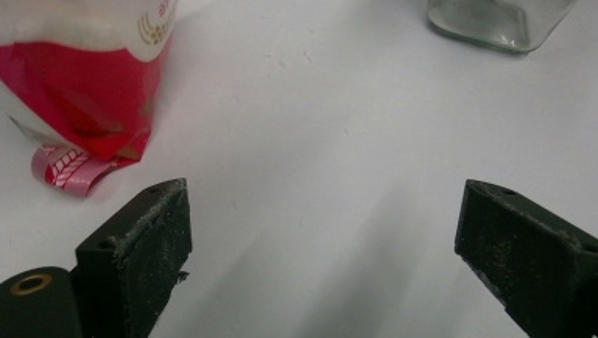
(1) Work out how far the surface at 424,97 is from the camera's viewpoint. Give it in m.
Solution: 0.185
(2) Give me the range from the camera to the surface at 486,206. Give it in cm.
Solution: 8.5
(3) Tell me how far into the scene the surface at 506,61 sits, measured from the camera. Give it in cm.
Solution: 21.0
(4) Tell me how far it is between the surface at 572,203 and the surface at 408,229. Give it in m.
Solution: 0.082
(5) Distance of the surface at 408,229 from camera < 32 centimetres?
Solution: yes
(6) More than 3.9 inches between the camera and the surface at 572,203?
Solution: yes
